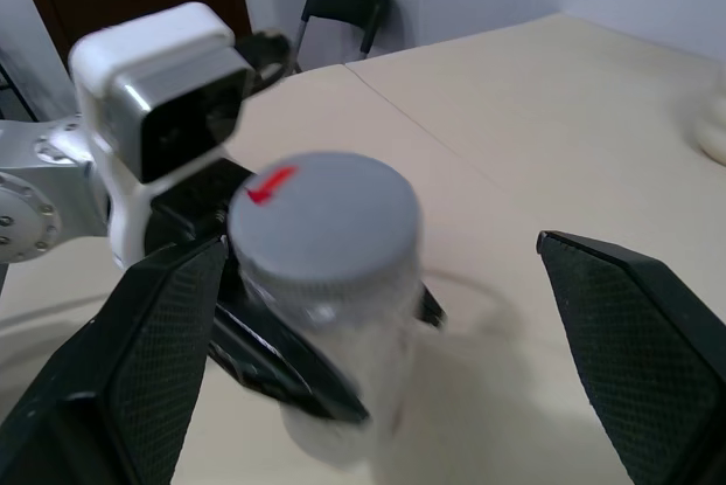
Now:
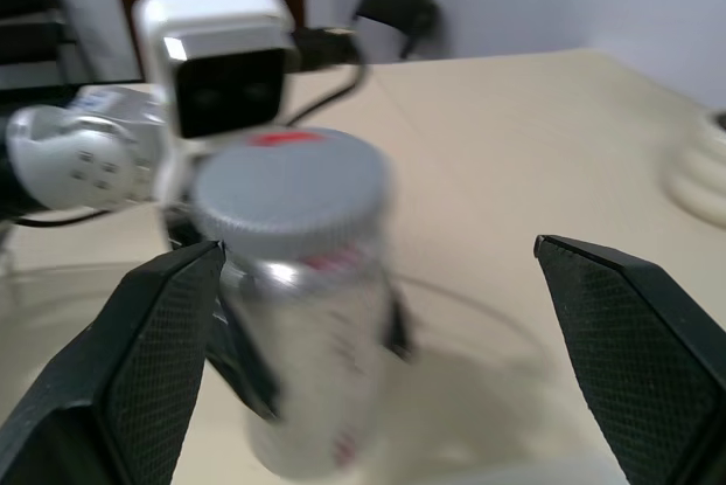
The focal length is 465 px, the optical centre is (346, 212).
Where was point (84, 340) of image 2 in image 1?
on the gripper
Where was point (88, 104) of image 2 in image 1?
moved
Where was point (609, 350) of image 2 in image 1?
on the gripper
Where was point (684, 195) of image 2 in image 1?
[716, 145]
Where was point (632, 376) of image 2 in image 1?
on the gripper
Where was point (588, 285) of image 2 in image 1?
on the gripper
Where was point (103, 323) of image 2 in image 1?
on the gripper
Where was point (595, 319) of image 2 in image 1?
on the gripper
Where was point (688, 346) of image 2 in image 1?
on the gripper
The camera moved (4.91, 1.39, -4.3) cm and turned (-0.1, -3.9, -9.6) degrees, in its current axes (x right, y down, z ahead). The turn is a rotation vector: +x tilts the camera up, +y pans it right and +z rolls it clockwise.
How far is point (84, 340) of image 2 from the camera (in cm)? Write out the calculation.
In image 1: it moves with the camera, so can't triangulate
Depth by eye ≈ 6.2 cm
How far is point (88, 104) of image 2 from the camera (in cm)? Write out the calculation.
In image 1: it moved, so can't triangulate
Depth by eye ≈ 24.0 cm
